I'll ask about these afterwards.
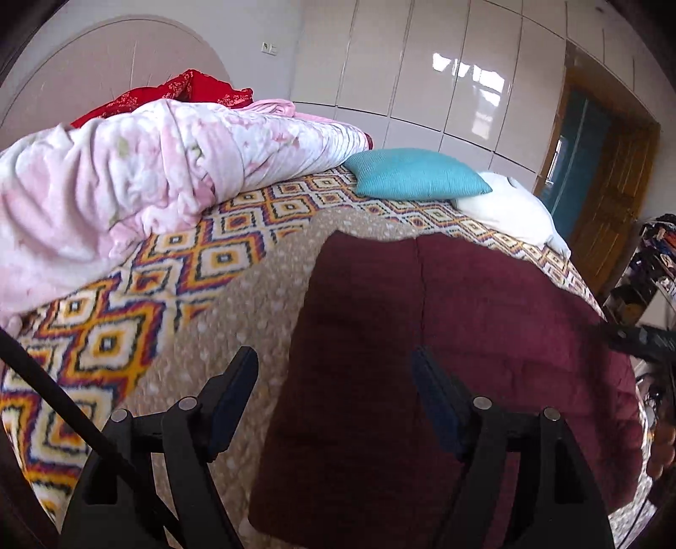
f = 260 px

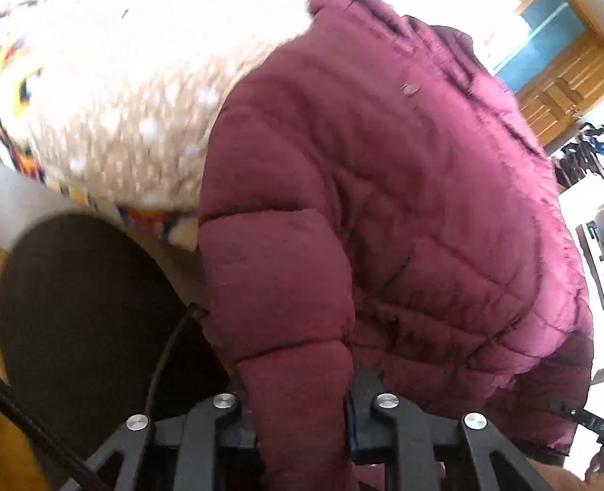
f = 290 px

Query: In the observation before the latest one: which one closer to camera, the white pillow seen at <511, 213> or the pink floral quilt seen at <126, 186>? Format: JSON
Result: {"answer": "pink floral quilt"}
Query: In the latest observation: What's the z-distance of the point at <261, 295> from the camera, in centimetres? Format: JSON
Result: {"answer_cm": 8.8}
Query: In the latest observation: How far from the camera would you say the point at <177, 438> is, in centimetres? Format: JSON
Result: {"answer_cm": 5.7}
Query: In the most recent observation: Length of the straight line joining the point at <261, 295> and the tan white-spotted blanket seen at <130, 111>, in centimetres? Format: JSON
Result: {"answer_cm": 13.8}
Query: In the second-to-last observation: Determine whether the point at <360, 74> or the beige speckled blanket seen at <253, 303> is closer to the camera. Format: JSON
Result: {"answer": "beige speckled blanket seen at <253, 303>"}
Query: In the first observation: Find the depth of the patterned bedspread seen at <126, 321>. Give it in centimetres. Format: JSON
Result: {"answer_cm": 25.3}
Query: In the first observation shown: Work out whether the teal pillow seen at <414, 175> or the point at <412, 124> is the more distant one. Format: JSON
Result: {"answer": "point at <412, 124>"}
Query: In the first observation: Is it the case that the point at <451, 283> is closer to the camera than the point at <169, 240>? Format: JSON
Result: {"answer": true}
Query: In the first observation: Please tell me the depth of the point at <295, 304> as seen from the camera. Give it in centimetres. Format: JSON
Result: {"answer_cm": 33.4}
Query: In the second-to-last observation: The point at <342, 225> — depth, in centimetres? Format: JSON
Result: {"answer_cm": 53.7}
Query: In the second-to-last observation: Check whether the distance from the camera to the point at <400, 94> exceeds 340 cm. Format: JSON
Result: {"answer": false}
